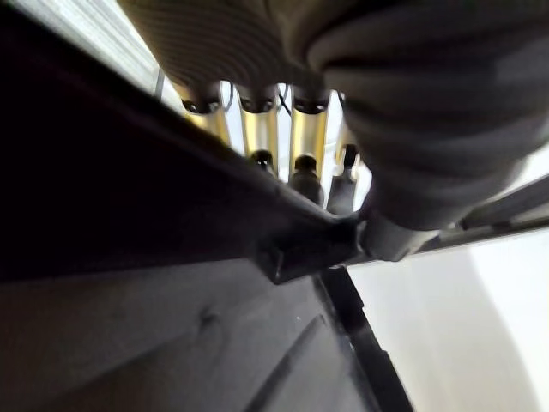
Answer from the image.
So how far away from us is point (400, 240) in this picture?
~90 mm

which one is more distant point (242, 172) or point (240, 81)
point (240, 81)

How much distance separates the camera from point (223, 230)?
~81 mm

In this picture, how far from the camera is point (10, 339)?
~54 mm

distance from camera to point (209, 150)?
~58 mm

